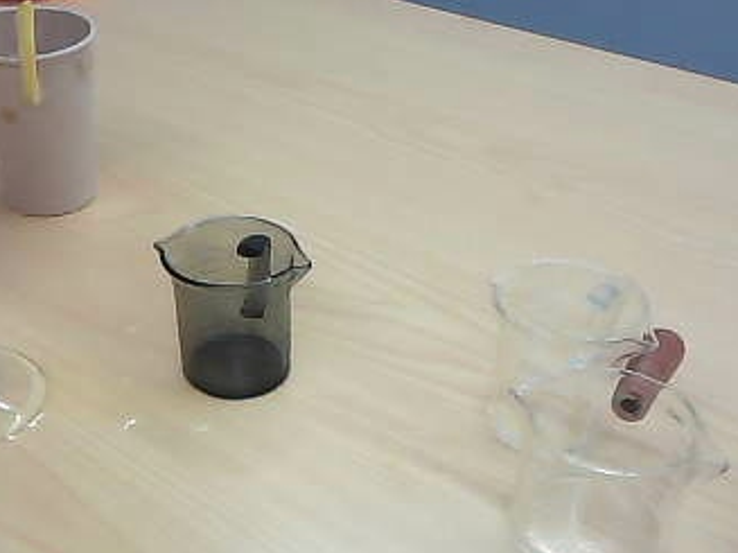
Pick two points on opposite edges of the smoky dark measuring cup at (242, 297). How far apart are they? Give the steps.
Real size ≈ 8.0 cm
Opposite edges: (224, 217), (263, 391)
Size in the image = √((263 − 224)² + (391 − 217)²) = 178 px
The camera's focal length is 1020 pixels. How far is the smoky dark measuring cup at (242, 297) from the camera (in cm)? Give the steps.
Distance = focal length × real size ÷ size in the image = 1020 × 8.0 ÷ 178 = 45.8 cm
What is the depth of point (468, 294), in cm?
52.0
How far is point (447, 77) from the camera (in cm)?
72.7
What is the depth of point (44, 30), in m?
0.57
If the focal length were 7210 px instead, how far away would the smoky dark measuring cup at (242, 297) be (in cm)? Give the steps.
Distance = focal length × real size ÷ size in the image = 7210 × 8.0 ÷ 178 = 324.0 cm
